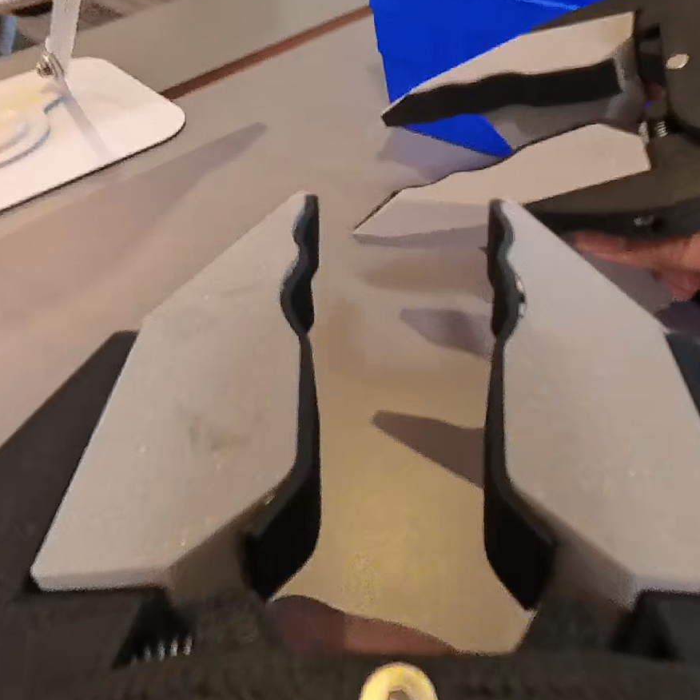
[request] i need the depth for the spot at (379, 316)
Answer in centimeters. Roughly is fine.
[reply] I'd estimate 30 cm.
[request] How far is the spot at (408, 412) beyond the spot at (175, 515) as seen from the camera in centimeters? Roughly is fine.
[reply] By about 19 cm.
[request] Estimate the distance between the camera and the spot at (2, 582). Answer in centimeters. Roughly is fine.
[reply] Its depth is about 7 cm.
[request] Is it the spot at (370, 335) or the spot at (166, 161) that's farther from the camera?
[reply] Probably the spot at (166, 161).
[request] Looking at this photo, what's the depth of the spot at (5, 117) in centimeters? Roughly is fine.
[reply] Around 43 cm.
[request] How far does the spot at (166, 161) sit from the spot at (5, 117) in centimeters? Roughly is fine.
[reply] Somewhere around 12 cm.
